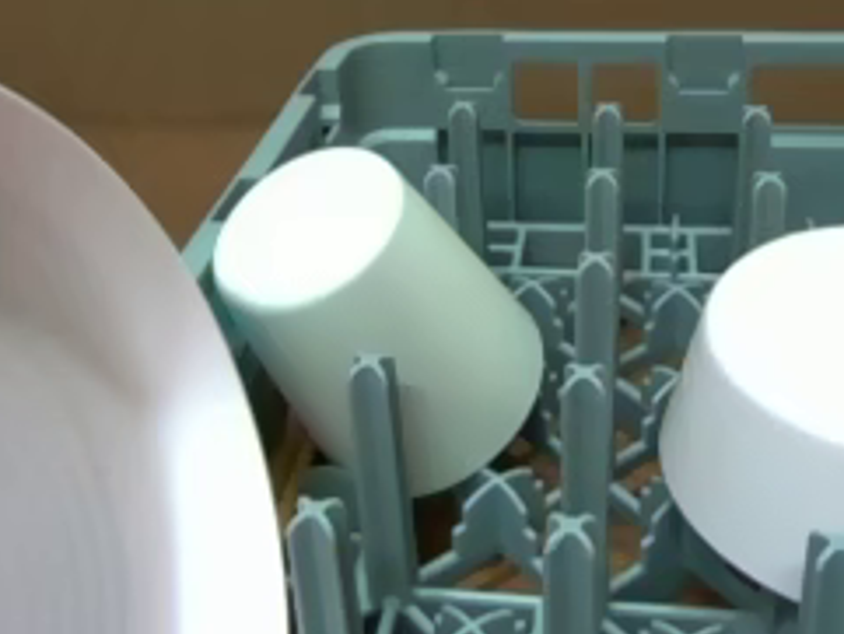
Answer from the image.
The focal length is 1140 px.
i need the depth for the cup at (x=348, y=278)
Maybe 287 mm.
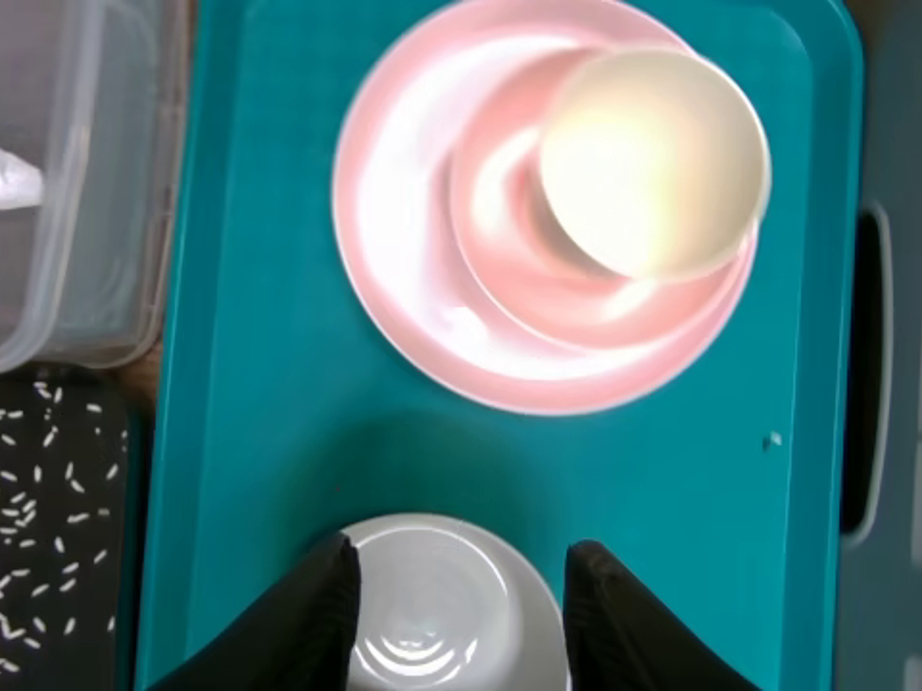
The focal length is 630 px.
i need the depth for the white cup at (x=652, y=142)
Maybe 196 mm.
